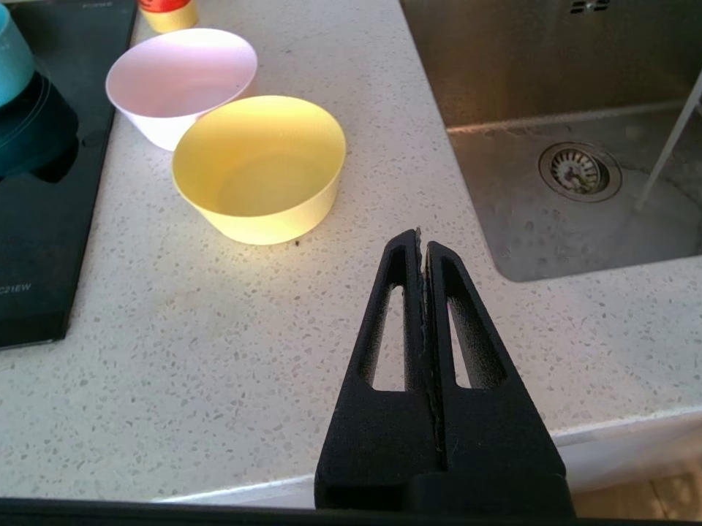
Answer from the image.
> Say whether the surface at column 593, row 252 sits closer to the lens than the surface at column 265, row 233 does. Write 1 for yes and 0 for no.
0
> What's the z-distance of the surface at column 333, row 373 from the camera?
284 mm
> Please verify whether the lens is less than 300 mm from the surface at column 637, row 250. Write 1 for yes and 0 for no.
0
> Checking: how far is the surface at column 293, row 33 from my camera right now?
467 mm
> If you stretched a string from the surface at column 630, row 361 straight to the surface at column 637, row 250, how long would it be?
340 mm
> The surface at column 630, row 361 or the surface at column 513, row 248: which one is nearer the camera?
The surface at column 630, row 361
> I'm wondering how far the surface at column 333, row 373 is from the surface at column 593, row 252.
405 mm
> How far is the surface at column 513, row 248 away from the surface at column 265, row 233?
342 mm
